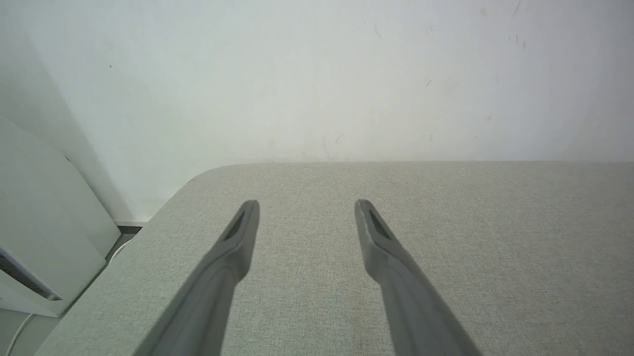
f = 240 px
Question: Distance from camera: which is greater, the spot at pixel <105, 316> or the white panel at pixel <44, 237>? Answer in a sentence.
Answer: Comparing how far the spot at pixel <105, 316> and the white panel at pixel <44, 237> are from the camera, the farther is the white panel at pixel <44, 237>.

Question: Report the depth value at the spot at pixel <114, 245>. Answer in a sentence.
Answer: The distance between the lens and the spot at pixel <114, 245> is 83.5 cm.

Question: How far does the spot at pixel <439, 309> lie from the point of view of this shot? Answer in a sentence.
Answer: The depth of the spot at pixel <439, 309> is 5.6 cm.

